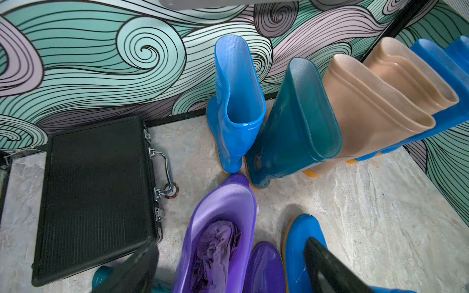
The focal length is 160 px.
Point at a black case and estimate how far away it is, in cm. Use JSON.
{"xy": [100, 218], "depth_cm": 32.6}
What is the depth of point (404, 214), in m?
0.454
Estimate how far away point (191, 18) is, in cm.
34.3
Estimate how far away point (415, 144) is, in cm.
55.6
